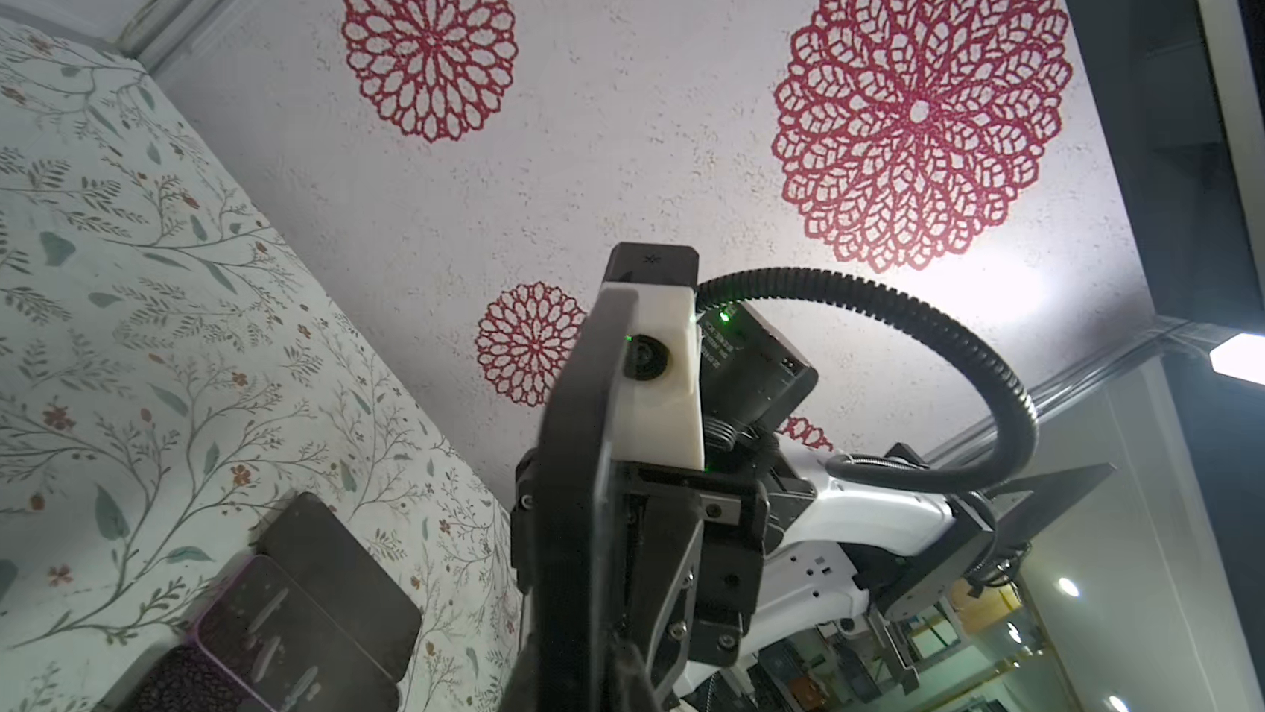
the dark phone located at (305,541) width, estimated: 0.055 m
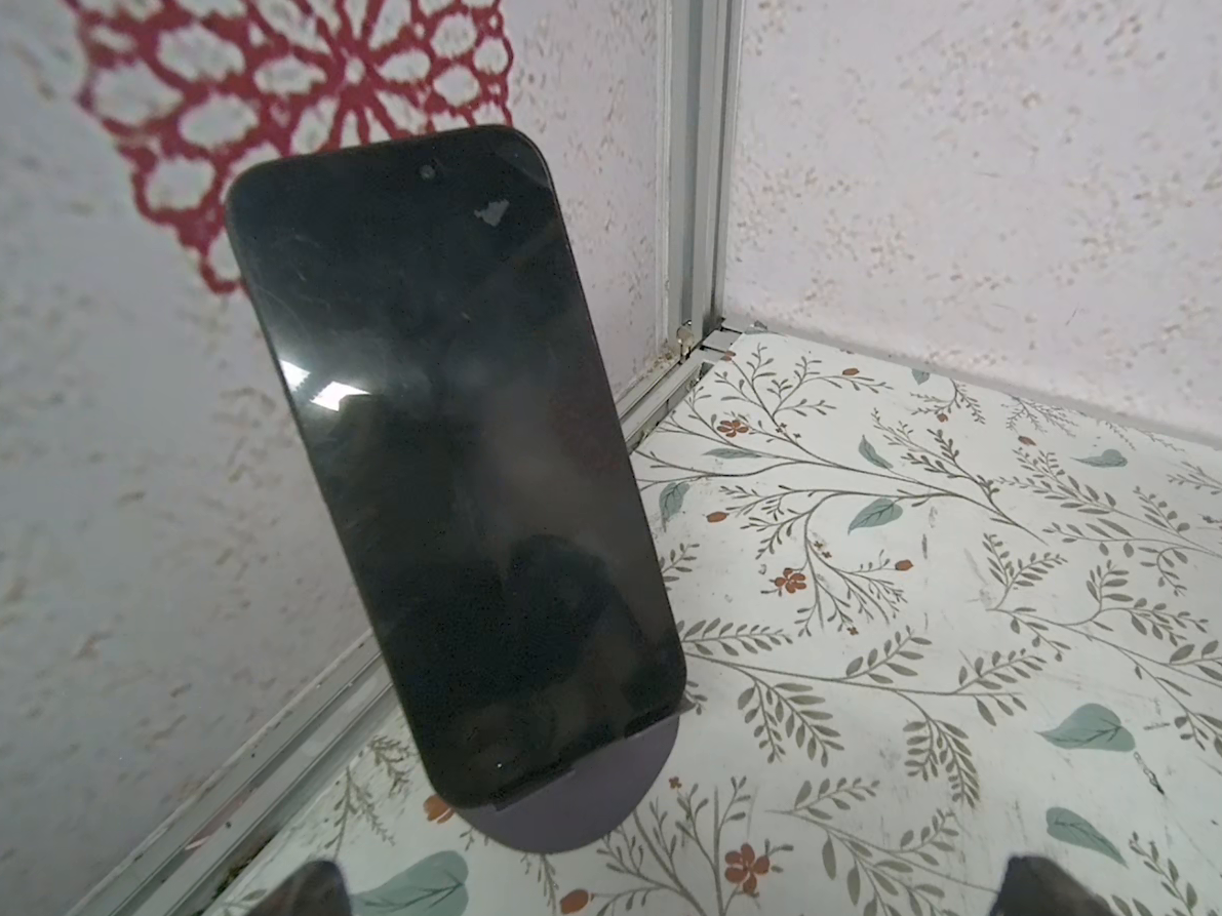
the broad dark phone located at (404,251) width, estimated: 0.069 m
